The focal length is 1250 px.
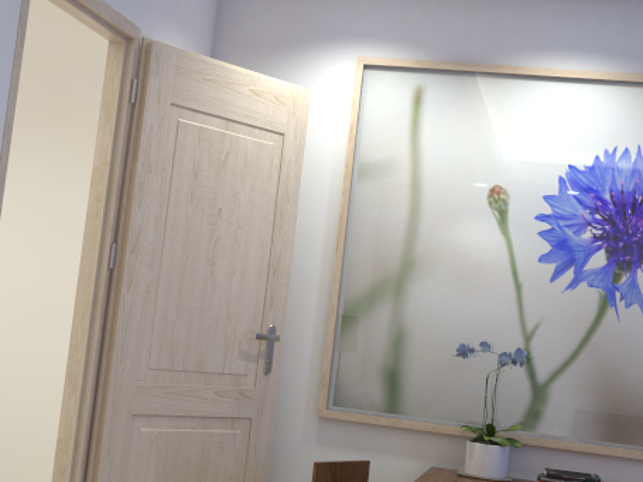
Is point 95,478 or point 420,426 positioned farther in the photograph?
point 420,426

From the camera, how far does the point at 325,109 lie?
5.12 m

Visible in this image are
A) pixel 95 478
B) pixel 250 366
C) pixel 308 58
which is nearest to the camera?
pixel 95 478

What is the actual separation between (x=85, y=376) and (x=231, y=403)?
674 millimetres

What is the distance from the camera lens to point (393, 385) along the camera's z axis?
16.3 ft

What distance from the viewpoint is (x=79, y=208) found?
529cm

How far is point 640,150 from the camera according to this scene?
486 centimetres

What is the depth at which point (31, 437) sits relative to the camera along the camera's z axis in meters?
5.24

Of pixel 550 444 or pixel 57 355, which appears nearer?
pixel 550 444

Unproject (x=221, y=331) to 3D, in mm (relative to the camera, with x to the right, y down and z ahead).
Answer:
(-375, 336, 4672)

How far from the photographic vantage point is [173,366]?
450cm

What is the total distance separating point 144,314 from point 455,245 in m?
1.31

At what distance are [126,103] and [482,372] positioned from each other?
1735 millimetres

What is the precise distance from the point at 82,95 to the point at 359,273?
1.43m

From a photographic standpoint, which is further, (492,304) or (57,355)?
(57,355)

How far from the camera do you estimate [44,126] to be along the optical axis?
5354mm

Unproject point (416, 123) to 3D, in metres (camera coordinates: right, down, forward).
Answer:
(0.38, -0.47, 5.04)

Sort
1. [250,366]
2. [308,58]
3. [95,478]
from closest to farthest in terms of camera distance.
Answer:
[95,478]
[250,366]
[308,58]

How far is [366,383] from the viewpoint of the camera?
16.4ft

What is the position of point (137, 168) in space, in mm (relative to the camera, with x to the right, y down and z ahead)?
(-640, -251, 4333)

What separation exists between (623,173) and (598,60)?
0.46 meters

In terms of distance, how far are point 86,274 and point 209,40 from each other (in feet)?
4.47

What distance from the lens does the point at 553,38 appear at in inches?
196
